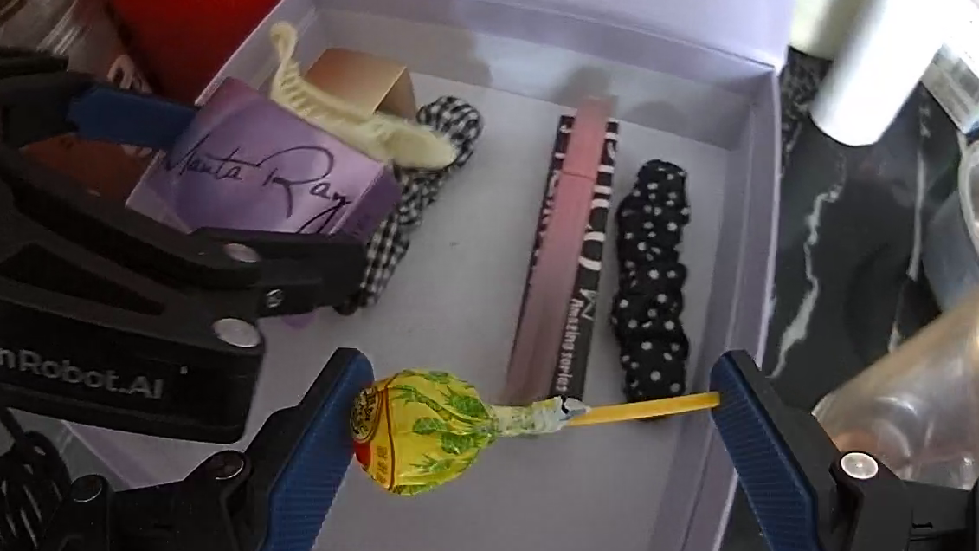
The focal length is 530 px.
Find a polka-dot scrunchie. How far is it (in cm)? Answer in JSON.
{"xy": [654, 278], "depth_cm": 18.1}
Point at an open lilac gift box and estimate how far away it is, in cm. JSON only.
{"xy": [763, 226], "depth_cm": 16.4}
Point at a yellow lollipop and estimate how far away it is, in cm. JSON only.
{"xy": [425, 425], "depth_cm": 9.1}
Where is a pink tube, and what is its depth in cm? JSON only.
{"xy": [563, 243], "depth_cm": 18.1}
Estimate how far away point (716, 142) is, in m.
0.237
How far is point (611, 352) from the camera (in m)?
0.190
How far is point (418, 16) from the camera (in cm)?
22.8
